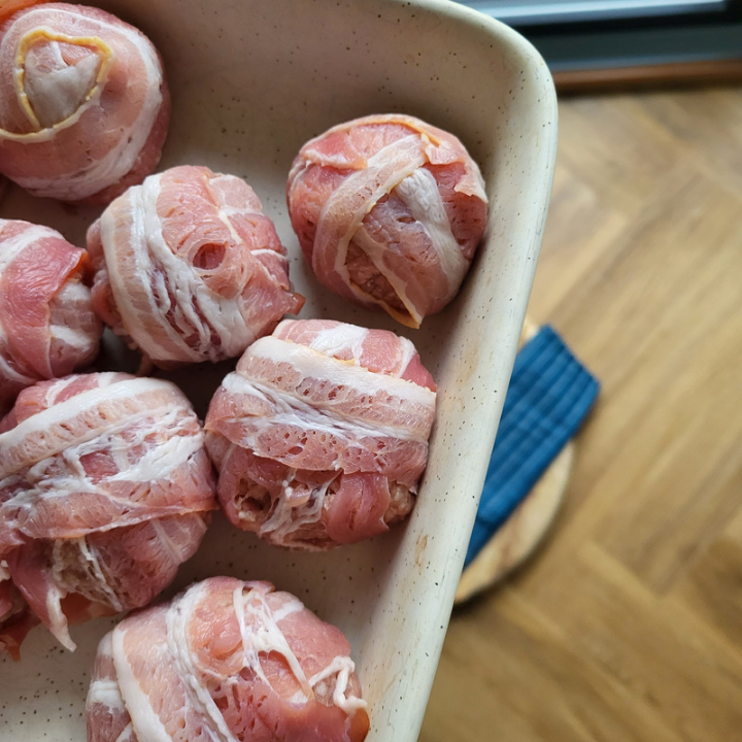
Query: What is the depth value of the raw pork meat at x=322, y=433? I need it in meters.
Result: 0.322 m
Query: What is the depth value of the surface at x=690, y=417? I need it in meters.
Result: 0.450 m
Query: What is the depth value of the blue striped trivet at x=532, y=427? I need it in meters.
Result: 0.443 m
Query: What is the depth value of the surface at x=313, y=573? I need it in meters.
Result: 0.359 m
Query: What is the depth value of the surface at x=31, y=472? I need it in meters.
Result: 0.324 m
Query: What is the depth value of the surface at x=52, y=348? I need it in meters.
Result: 0.340 m
